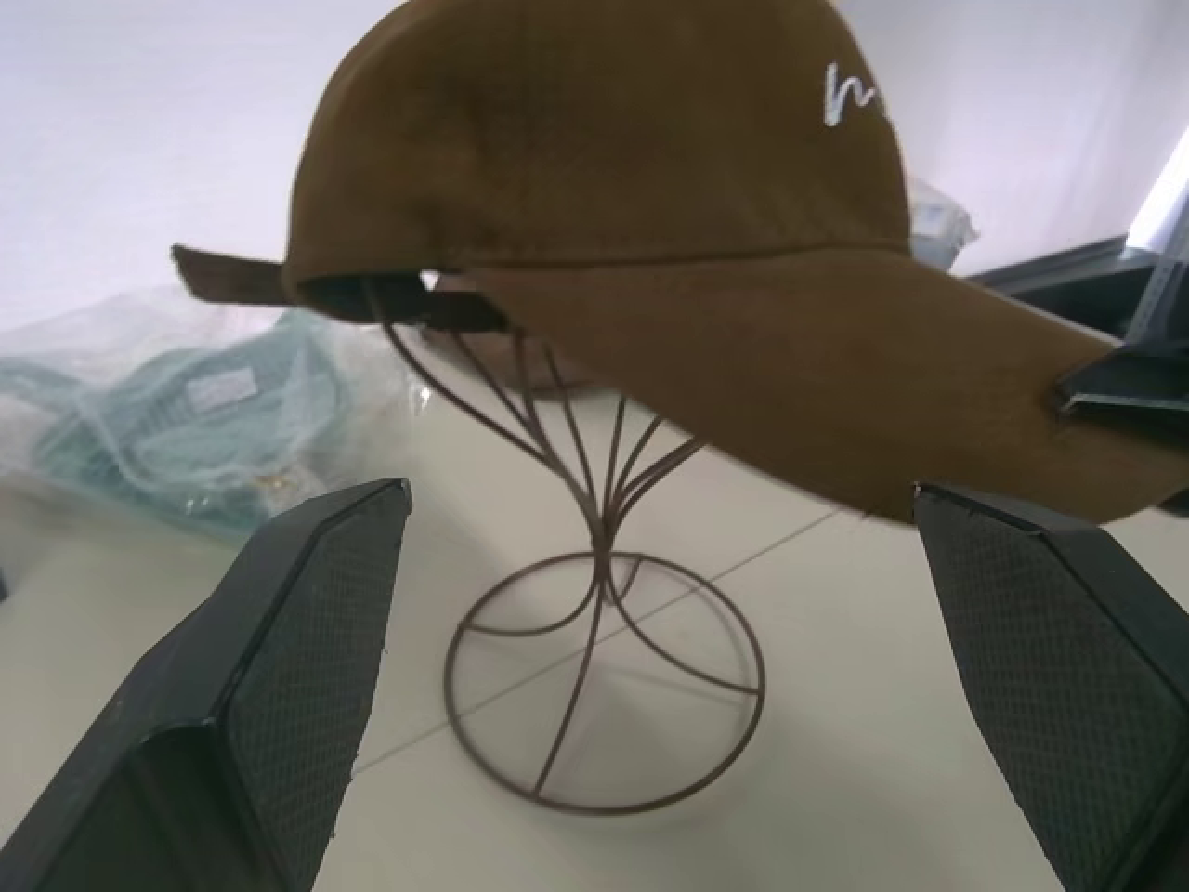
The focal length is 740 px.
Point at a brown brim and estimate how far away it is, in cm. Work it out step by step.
Location: (861, 376)
Edges: (607, 267), (1160, 502)
Size in pixels = √((1160 - 607)² + (502 - 267)²) = 601 px
Real size ≈ 11.2 cm
Distance = focal length × real size / size in pixels = 740 × 11.2 / 601 = 13.8 cm
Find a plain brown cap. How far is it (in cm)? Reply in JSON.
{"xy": [662, 181], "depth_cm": 15.8}
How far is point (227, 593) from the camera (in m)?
0.068
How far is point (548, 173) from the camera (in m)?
0.155
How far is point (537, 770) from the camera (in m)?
0.315
